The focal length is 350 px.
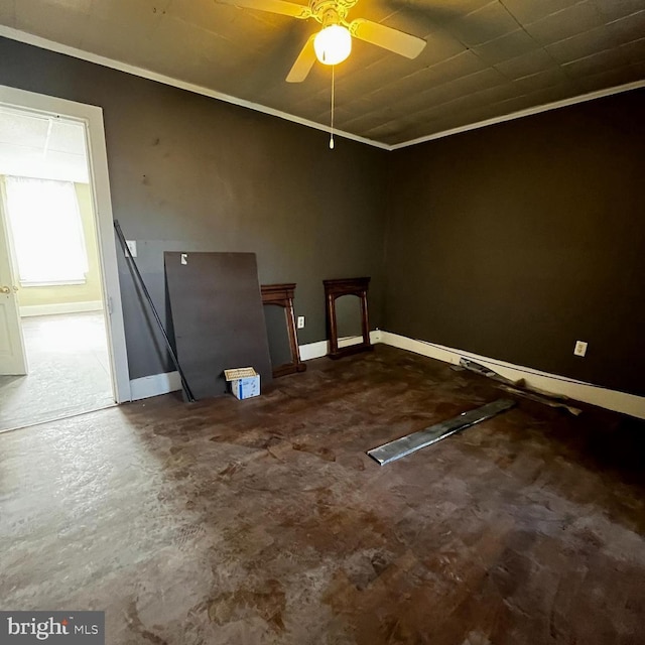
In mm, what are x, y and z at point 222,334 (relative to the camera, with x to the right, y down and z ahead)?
(-881, 102, 3080)

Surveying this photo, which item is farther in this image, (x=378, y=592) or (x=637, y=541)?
(x=637, y=541)

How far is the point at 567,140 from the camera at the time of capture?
2.92 m

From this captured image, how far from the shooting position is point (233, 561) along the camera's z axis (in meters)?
1.45

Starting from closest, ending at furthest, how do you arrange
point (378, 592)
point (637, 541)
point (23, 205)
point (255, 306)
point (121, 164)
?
1. point (378, 592)
2. point (637, 541)
3. point (121, 164)
4. point (255, 306)
5. point (23, 205)

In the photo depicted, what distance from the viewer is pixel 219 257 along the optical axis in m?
3.17

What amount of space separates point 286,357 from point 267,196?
163 centimetres

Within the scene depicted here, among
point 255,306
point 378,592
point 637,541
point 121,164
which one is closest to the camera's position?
point 378,592

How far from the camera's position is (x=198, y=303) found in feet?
9.83

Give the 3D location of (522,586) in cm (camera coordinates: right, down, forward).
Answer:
(79, 104, 139)

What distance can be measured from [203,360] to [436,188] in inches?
121

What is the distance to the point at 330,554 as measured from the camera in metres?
1.50

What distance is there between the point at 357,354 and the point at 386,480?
235 cm

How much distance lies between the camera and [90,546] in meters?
1.51

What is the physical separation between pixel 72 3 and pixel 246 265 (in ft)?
6.40

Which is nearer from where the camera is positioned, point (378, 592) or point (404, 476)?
point (378, 592)

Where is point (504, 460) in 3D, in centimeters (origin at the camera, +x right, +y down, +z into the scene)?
(115, 87, 222)

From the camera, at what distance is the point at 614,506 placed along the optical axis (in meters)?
1.84

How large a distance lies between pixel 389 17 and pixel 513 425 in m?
2.75

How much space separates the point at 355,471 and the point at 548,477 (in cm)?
114

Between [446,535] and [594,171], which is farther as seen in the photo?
[594,171]

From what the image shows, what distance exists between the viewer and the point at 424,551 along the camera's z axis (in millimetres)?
1530

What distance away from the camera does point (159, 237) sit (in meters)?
2.87
